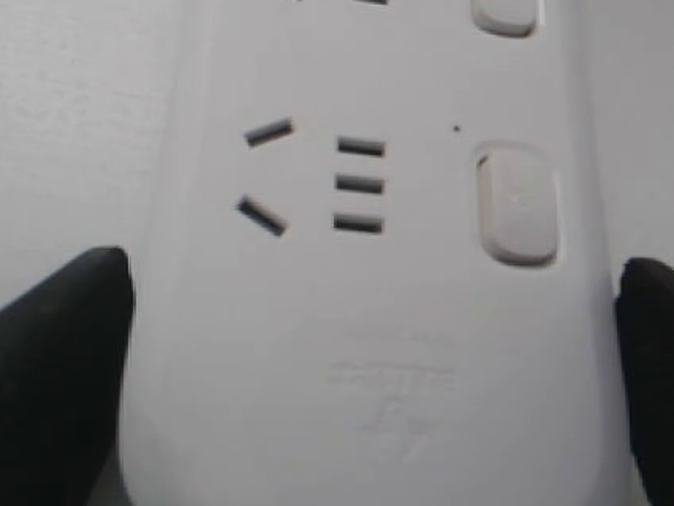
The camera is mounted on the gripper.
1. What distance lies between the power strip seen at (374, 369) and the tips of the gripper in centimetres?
3.0
